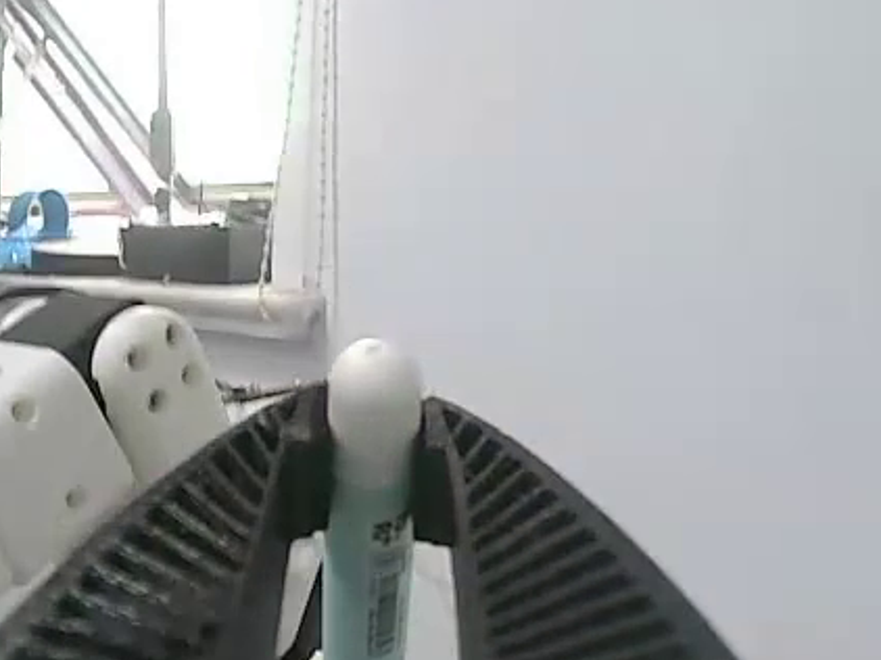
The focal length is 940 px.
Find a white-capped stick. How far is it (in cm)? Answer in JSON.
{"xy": [372, 575], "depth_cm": 12.9}
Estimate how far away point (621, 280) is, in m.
0.539
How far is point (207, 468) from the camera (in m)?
0.104
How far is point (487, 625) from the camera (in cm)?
8.5
